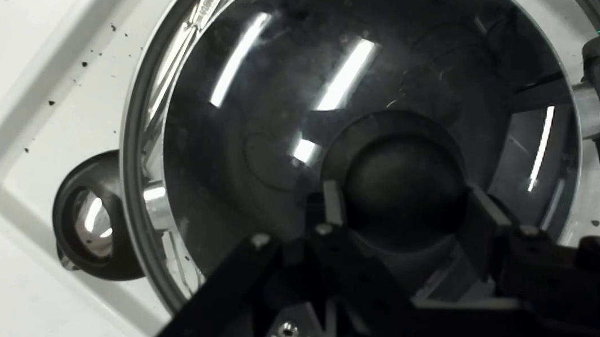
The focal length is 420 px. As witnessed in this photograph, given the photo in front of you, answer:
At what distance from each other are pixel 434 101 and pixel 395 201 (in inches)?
2.76

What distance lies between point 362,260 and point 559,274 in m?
0.047

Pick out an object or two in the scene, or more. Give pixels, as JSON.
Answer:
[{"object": "glass lid", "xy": [286, 99]}]

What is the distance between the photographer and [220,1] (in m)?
0.203

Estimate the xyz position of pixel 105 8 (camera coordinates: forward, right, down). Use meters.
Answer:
(0.362, -0.165, -0.136)

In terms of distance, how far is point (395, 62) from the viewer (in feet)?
0.657

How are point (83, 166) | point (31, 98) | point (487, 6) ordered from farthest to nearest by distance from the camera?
point (31, 98), point (83, 166), point (487, 6)

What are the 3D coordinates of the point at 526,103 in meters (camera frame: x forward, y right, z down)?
(0.199, 0.112, -0.032)

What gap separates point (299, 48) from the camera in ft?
0.668

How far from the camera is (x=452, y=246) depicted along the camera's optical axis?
0.187 metres

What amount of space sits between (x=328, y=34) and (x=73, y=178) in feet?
0.577

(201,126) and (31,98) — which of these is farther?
(31,98)

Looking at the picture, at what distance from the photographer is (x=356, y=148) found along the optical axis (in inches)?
6.55

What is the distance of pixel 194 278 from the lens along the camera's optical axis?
0.218 meters

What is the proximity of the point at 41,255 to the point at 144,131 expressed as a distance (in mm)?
234

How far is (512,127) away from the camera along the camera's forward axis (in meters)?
0.201

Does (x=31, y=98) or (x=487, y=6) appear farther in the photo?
(x=31, y=98)

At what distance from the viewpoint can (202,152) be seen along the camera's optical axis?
0.212 m
